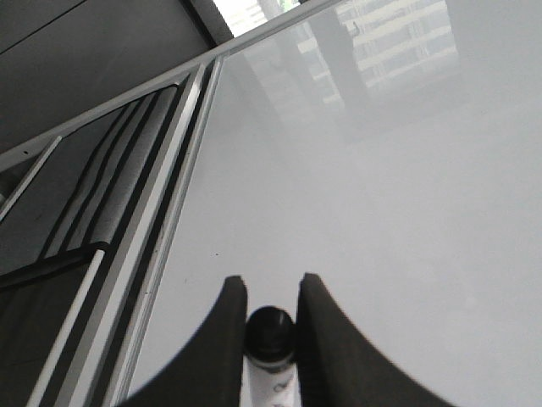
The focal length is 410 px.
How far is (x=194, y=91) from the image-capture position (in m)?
0.711

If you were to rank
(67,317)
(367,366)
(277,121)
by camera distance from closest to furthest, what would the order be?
(367,366) → (67,317) → (277,121)

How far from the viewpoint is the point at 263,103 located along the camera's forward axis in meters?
0.558

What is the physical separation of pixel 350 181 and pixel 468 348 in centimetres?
17.3

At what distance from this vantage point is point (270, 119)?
0.519 meters

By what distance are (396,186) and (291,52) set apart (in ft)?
1.204

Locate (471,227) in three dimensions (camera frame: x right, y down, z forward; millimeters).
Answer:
(134, 22, 283)

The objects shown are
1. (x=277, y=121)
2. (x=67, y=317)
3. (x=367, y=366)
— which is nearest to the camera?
(x=367, y=366)

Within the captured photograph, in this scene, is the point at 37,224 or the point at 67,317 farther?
the point at 37,224

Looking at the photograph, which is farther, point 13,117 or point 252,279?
point 13,117

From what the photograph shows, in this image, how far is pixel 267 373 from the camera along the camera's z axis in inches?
4.55

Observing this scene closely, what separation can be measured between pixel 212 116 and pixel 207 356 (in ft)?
1.806

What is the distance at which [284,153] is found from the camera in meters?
0.451

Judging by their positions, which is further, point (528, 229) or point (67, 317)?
point (67, 317)

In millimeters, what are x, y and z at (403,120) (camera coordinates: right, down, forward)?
(124, -71, 398)

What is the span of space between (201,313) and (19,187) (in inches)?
23.58

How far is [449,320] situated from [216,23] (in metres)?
0.695

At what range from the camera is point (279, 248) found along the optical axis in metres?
0.351

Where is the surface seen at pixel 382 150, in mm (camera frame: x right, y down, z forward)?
(99, -41, 381)

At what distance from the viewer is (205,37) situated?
80.7 cm

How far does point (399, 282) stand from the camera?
10.97 inches

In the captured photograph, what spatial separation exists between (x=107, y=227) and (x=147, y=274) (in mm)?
141

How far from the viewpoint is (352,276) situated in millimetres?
299
